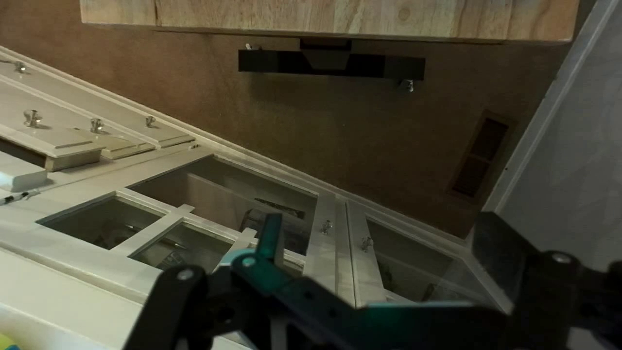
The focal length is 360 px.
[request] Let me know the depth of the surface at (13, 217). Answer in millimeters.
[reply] Approximately 472 millimeters.
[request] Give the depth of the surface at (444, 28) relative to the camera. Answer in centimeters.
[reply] Approximately 43.1 centimeters.
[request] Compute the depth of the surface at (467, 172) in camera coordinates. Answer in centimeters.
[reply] Approximately 138.2 centimeters.
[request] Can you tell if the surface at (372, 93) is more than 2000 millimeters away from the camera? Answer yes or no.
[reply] No.
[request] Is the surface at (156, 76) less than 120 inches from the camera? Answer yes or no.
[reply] Yes.
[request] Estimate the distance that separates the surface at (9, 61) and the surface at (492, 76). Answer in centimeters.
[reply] Approximately 168.5 centimeters.
